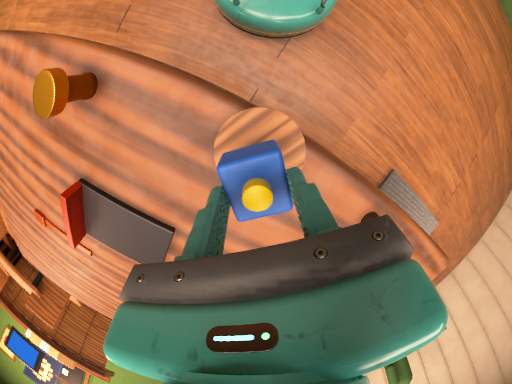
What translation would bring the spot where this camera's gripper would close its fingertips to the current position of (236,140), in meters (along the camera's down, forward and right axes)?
(-0.050, 0.044, -0.021)

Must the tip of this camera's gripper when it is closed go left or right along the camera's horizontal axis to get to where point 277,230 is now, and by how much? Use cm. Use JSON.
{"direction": "right", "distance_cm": 2.9}

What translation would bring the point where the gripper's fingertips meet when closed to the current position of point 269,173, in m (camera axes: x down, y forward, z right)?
(-0.010, -0.012, 0.009)

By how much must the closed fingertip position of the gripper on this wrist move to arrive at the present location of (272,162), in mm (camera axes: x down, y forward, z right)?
(-18, -16, 11)

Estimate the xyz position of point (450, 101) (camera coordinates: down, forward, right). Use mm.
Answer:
(-646, 767, 1389)

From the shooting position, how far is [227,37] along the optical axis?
694 mm

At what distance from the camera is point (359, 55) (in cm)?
71.9

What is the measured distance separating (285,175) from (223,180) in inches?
1.83

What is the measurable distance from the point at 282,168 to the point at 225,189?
0.151 feet

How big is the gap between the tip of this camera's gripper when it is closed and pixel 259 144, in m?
0.04

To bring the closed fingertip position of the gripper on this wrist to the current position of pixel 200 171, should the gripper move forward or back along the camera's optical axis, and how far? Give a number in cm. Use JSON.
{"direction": "forward", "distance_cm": 6.7}

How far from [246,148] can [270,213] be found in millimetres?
57

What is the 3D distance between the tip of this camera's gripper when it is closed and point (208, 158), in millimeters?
87

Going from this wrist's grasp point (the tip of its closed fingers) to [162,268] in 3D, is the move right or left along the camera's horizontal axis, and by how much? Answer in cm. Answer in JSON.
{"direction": "left", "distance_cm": 3.9}

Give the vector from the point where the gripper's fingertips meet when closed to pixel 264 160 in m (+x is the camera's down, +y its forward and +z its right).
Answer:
(-0.019, -0.017, 0.005)

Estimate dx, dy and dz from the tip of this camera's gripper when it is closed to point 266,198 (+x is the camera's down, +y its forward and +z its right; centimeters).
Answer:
(0.8, -1.7, 0.7)

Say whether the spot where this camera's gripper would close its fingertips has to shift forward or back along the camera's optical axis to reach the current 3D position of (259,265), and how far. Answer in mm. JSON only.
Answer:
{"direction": "back", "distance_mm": 93}

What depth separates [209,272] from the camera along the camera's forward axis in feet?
0.20

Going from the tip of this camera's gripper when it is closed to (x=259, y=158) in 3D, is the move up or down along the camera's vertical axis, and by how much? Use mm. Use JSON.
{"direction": "up", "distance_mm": 20}

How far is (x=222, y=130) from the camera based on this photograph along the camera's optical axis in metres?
0.19
